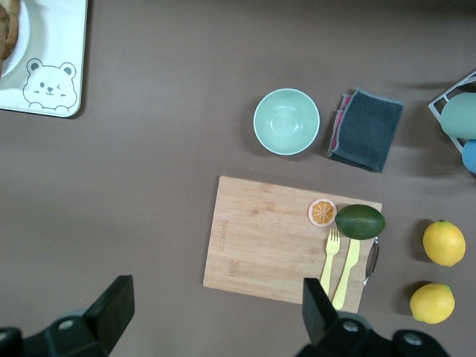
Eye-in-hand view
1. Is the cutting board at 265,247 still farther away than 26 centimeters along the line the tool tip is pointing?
Yes
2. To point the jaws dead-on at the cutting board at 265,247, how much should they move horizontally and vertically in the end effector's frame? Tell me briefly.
Move the gripper 6.6 centimeters right and 12.7 centimeters down.
